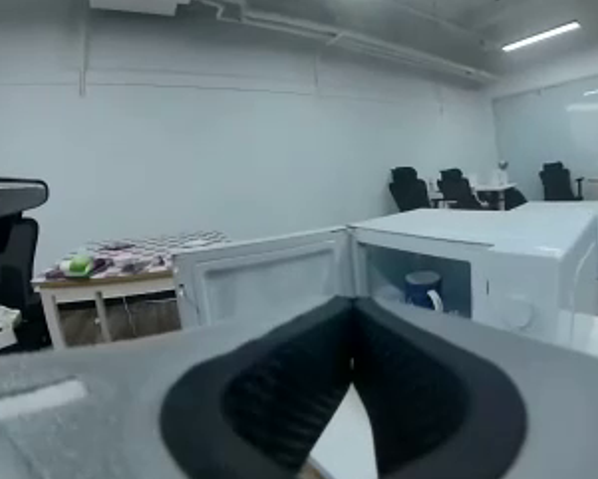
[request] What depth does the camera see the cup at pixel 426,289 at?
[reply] 0.60 meters
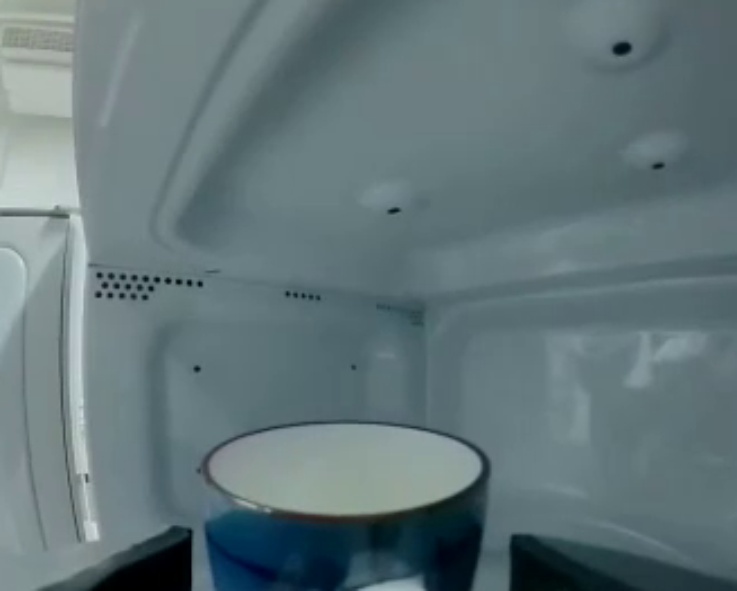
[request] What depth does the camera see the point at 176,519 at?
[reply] 0.16 meters
